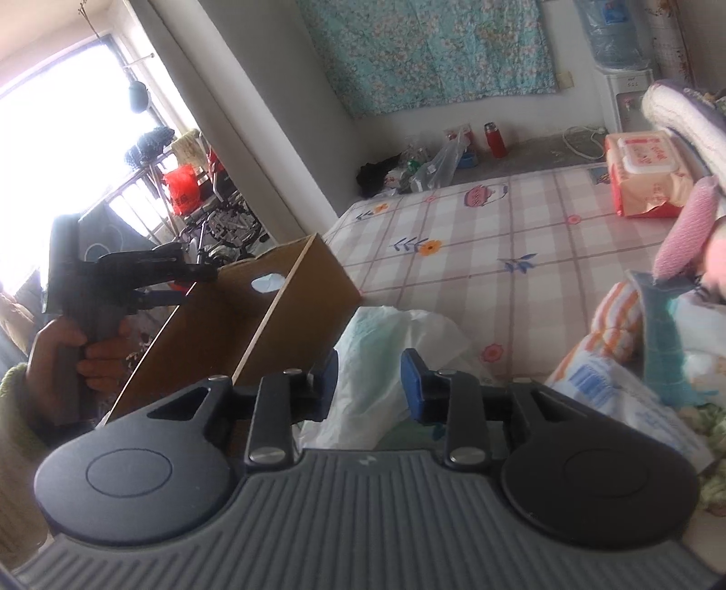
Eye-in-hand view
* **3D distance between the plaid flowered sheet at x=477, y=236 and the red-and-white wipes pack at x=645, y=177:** 27 cm
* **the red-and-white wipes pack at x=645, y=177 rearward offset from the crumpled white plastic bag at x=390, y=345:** 4 cm
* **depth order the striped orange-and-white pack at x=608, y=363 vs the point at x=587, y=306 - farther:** the point at x=587, y=306
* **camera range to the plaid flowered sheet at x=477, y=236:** 50 cm
